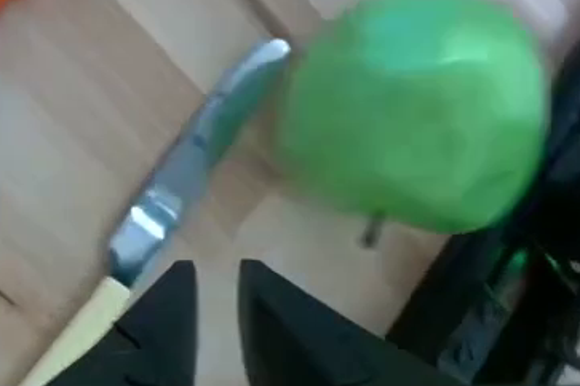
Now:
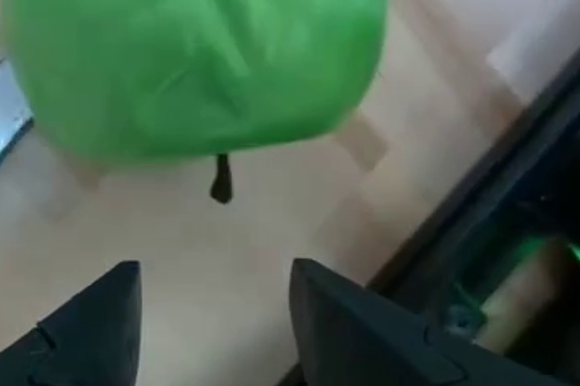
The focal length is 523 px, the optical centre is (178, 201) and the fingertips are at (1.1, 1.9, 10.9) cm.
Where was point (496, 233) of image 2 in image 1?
[504, 250]
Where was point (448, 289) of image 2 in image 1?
[482, 289]
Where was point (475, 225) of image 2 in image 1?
[491, 244]
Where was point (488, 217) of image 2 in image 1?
[498, 240]
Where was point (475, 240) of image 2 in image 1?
[492, 254]
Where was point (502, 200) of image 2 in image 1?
[506, 225]
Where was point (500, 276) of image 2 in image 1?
[508, 278]
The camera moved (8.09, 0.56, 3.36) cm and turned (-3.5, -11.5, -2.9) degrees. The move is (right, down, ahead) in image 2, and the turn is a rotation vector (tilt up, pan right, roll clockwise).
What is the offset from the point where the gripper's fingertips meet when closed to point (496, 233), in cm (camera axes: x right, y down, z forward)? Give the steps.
Same point in image 1: (504, 250)
Lens distortion: small
Corrected for the turn = (504, 250) rotated by (3.5, 11.5, 2.9) degrees = (668, 245)
Shift in x = 668 − 496 = 172 px
Pixels from centre = 668 − 178 = 490 px
Depth = (focal length × move right − pixels from centre × move ahead) ÷ shift = (523 × 8.09 − 490 × 3.36) ÷ 172 = (4231.07 − 1646.4) ÷ 172 = 2584.67 ÷ 172 = 15.0 cm
Right of the camera = (x − centre x) × depth ÷ focal length = (496 − 178) × 15.0 ÷ 523 = 9.1 cm
Down from the camera = (y − centre y) × depth ÷ focal length = (233 − 201) × 15.0 ÷ 523 = 0.9 cm
From the fingertips = (right, down, depth) − fingertips = (9.1, 0.9, 15.0) − (1.1, 1.9, 10.9) = (8.0, -1.0, 4.1) cm
Is that point where the fingertips would close? no
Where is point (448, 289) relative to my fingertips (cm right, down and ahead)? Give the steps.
Same point in image 1: (482, 289)
Lens distortion: small
Corrected for the turn = (482, 289) rotated by (3.5, 11.5, 2.9) degrees = (634, 288)
Shift in x = 634 − 448 = 186 px
Pixels from centre = 634 − 178 = 456 px
Depth = (focal length × move right − pixels from centre × move ahead) ÷ shift = (523 × 8.09 − 456 × 3.36) ÷ 186 = (4231.07 − 1532.16) ÷ 186 = 2698.91 ÷ 186 = 14.5 cm
Right of the camera = (x − centre x) × depth ÷ focal length = (448 − 178) × 14.5 ÷ 523 = 7.5 cm
Down from the camera = (y − centre y) × depth ÷ focal length = (289 − 201) × 14.5 ÷ 523 = 2.4 cm
From the fingertips = (right, down, depth) − fingertips = (7.5, 2.4, 14.5) − (1.1, 1.9, 10.9) = (6.4, 0.5, 3.6) cm
Is that point where the fingertips would close? no
